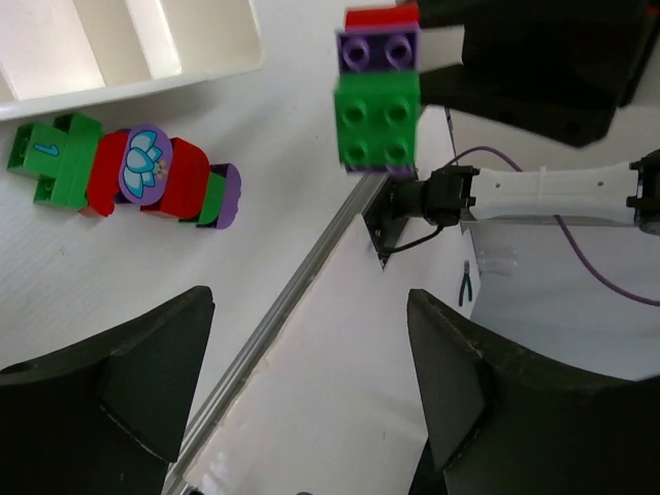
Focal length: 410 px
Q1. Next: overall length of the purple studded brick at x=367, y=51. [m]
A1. 0.030

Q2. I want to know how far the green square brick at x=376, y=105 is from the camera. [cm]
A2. 14.8

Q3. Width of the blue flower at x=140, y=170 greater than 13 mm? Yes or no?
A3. yes

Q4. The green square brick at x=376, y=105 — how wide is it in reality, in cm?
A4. 3.0

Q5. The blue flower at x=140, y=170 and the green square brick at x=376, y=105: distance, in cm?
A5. 22.4

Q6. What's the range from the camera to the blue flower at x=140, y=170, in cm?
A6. 30.7

